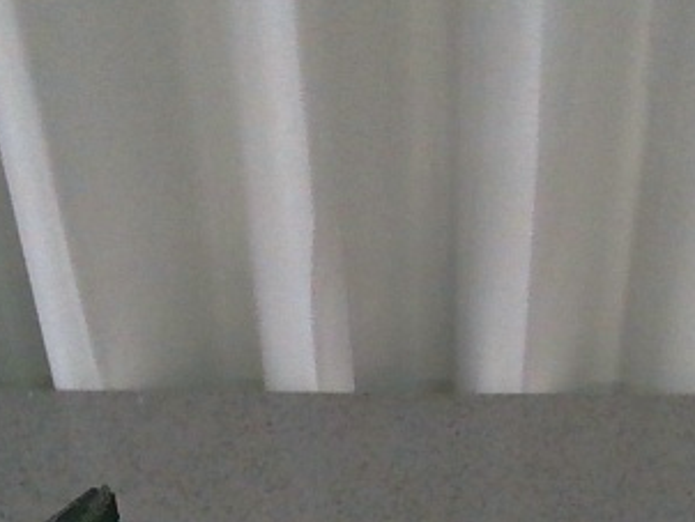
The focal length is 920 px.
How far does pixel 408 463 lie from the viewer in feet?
1.927

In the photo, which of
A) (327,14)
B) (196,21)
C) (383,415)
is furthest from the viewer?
(383,415)

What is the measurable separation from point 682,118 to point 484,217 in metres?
0.141

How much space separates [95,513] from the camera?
0.093 m

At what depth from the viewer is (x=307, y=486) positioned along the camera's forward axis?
1.869 ft

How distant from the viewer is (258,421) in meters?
0.638

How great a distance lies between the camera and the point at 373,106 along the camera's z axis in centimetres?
58.9

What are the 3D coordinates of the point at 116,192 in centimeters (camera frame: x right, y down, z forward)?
(-15.1, -4.5, 61.8)

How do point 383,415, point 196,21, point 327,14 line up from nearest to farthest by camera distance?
1. point 327,14
2. point 196,21
3. point 383,415

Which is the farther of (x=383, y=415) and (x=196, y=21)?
(x=383, y=415)

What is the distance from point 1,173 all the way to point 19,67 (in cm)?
12.1

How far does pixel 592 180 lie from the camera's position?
23.46 inches

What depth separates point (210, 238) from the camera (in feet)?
2.197

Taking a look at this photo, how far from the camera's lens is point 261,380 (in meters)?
0.702

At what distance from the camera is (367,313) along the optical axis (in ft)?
2.137

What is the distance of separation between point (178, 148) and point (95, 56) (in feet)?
0.283

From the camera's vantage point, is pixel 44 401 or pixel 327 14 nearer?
pixel 327 14

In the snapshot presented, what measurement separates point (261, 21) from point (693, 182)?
0.296m

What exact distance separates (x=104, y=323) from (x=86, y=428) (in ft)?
0.243

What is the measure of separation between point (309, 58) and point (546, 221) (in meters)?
0.184

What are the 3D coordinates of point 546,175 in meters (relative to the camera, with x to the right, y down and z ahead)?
(0.126, -0.053, 0.575)

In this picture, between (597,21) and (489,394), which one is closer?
(597,21)

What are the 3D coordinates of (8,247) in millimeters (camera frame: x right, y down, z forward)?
(-243, -9, 677)
